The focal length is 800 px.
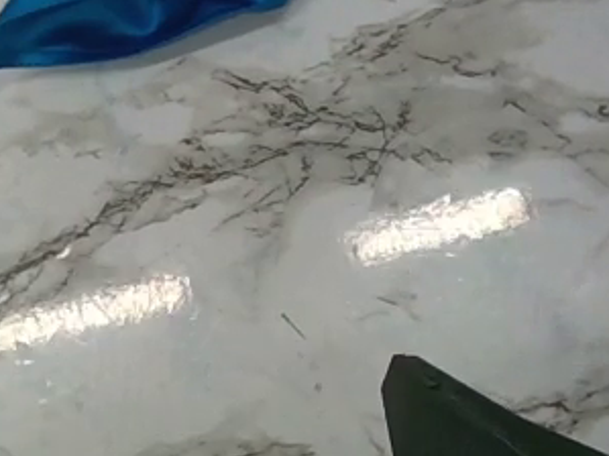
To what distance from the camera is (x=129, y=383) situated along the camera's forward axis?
317mm

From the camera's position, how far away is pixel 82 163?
327mm

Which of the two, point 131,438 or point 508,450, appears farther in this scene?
point 131,438

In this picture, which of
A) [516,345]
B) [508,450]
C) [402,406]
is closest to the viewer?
[508,450]

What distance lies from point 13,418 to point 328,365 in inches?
5.24

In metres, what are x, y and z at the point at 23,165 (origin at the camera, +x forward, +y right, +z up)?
(0.329, -0.119, 0.027)

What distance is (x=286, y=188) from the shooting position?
321mm

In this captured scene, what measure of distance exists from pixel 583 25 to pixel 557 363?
0.127 meters

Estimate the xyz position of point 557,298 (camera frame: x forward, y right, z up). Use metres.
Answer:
(0.311, 0.092, -0.026)

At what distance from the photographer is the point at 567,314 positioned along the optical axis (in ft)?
1.016

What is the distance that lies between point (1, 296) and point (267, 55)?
0.489ft

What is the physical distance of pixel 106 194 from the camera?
1.068 ft

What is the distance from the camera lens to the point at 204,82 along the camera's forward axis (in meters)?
0.328

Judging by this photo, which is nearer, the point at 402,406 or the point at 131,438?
the point at 402,406

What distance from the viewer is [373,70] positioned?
0.324 m

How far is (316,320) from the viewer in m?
0.315

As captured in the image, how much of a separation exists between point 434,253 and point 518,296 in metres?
0.034

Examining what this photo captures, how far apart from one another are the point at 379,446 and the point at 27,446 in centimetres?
14.4

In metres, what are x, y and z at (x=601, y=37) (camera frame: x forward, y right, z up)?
(0.320, 0.109, 0.070)

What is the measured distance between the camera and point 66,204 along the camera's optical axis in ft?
1.069

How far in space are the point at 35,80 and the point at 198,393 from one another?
0.150m

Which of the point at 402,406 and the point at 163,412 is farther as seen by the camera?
the point at 163,412

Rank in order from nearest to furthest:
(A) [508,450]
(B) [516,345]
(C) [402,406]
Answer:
(A) [508,450] < (C) [402,406] < (B) [516,345]
